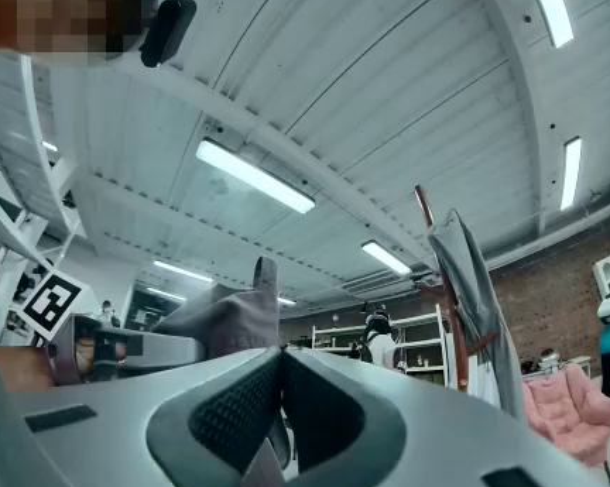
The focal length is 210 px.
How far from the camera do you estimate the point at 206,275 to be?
15.029ft

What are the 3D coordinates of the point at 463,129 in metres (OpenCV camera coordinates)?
(1.523, -1.056, 1.636)

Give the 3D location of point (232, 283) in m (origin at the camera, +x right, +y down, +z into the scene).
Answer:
(-1.710, 0.949, 4.829)

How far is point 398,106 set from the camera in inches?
60.96

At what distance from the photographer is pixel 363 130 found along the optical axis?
5.836 feet

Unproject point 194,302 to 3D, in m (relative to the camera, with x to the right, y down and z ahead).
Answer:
(-0.123, 0.068, 0.217)

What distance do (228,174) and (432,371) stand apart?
4299 mm

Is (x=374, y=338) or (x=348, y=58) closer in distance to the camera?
(x=348, y=58)

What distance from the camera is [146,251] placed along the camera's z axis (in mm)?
3912

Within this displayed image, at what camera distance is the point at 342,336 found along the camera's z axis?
4.484 meters

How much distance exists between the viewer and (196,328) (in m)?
0.198

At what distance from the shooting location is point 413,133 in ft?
5.760

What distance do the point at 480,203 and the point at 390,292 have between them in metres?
2.666

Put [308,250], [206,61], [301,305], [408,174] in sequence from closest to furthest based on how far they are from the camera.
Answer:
[206,61]
[408,174]
[308,250]
[301,305]

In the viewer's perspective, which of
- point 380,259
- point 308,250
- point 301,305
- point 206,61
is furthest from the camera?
point 301,305

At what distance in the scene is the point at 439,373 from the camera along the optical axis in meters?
2.960

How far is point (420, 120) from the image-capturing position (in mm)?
1637

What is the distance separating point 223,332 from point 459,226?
685 millimetres

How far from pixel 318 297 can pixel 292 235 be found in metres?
2.073

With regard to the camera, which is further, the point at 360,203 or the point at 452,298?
the point at 360,203

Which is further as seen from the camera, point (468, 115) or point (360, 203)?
point (360, 203)

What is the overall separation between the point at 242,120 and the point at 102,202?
9.843ft

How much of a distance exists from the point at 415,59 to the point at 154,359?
6.753 feet
